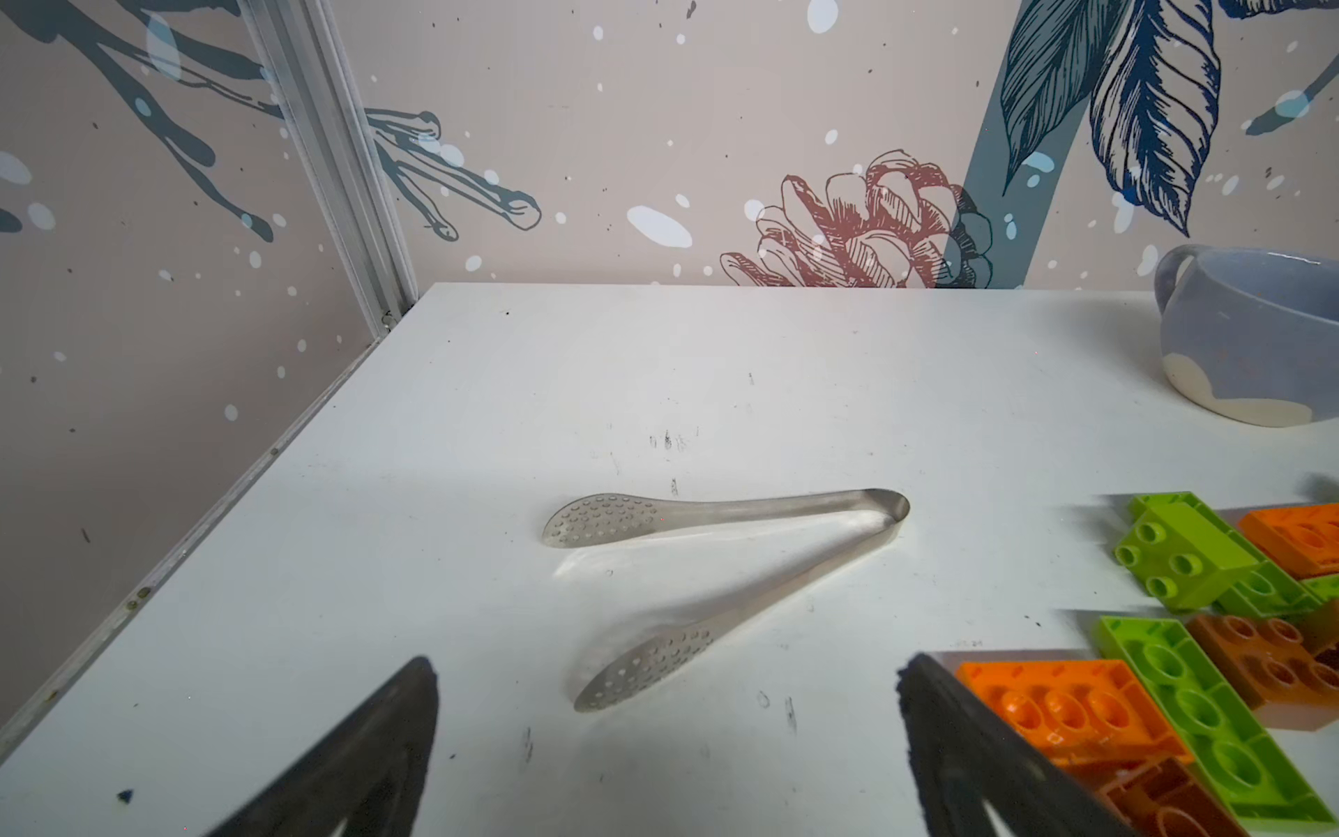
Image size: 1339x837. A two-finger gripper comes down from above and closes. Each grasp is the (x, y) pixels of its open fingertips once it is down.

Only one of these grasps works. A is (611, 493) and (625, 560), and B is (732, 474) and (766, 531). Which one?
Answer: A

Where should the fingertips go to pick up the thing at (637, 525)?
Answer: [[591, 481], [605, 589]]

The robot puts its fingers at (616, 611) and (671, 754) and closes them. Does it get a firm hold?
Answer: Yes

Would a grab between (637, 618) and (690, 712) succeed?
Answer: Yes

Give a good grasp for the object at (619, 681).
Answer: [[649, 624], [693, 686]]

